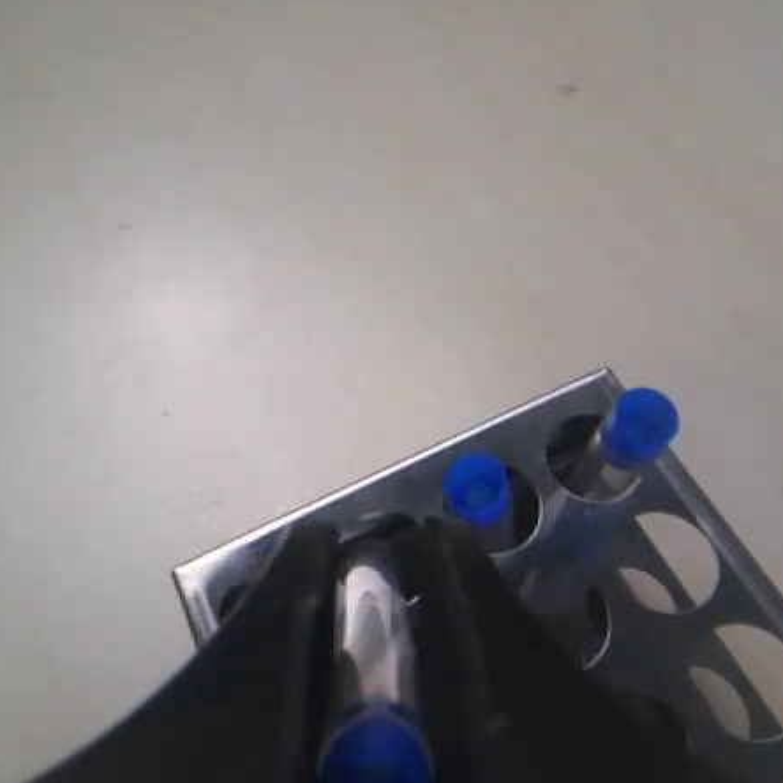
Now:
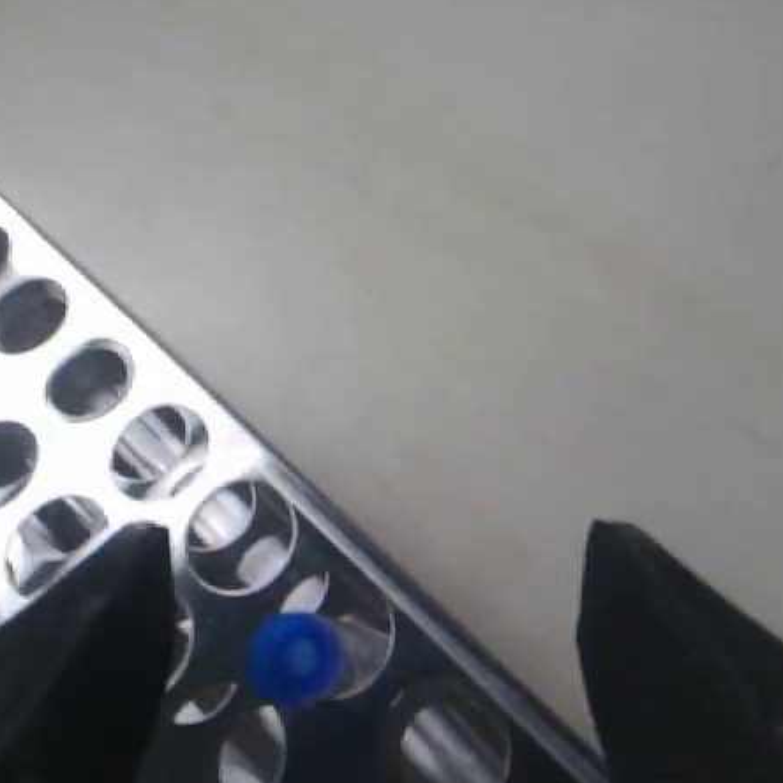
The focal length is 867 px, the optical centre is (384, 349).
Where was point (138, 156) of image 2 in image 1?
[651, 337]
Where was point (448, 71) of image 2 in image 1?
out of view
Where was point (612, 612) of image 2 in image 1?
on the gripper
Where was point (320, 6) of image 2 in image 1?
out of view
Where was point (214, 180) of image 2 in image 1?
[743, 400]
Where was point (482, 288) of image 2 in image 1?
out of view
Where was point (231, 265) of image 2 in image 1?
[764, 519]
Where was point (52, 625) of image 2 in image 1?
on the gripper
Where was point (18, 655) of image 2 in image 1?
on the gripper
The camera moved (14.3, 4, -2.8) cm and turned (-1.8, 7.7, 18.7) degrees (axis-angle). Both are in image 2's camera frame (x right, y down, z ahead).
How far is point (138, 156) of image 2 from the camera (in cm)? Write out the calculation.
Same point in image 1: (651, 337)
Lens distortion: small
Corrected for the turn = (651, 337) rotated by (1.8, -7.7, -18.7) degrees = (509, 247)
Disparity in x = 509 − 138 = 371 px
Pixels from centre = 509 − 384 = 125 px
Depth = (focal length × move right − pixels from centre × move ahead) ÷ disparity = (867 × 14.3 − 125 × (-2.8)) ÷ 371 = (12398.1 − (-350)) ÷ 371 = 12748.1 ÷ 371 = 34.4 cm
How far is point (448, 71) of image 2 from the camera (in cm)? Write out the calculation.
Same point in image 1: out of view, so can't triangulate
Depth by eye ≈ 34.8 cm
